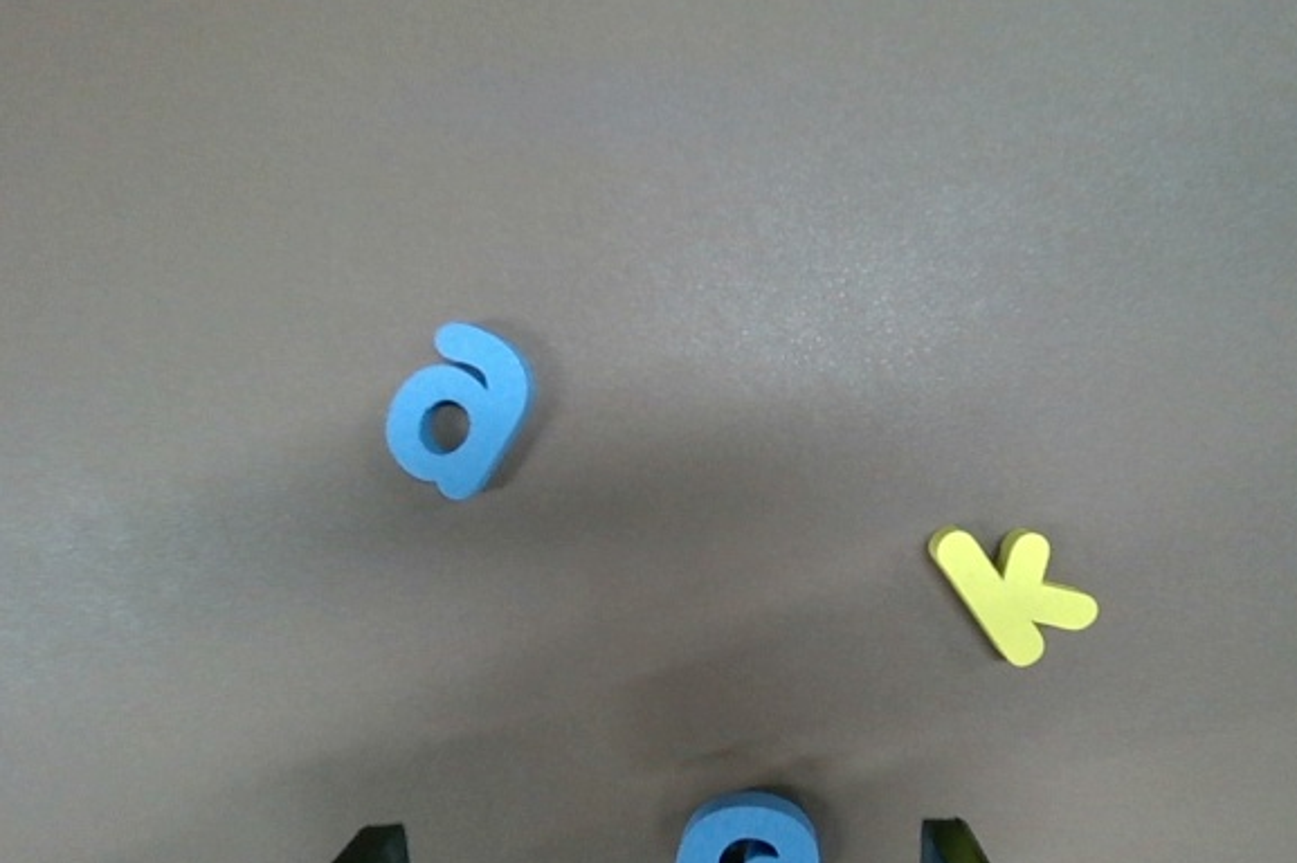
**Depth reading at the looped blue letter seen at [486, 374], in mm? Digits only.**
174

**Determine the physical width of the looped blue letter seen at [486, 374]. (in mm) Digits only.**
24

